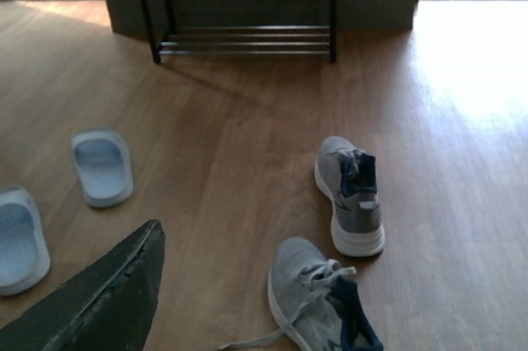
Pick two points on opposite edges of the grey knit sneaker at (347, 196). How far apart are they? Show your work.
True size ≈ 19.3 cm
Edges: (341, 137), (355, 256)
Size in pixels = √((355 - 341)² + (256 - 137)²) = 120 px
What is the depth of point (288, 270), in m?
0.646
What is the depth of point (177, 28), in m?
1.484
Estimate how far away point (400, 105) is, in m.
1.088
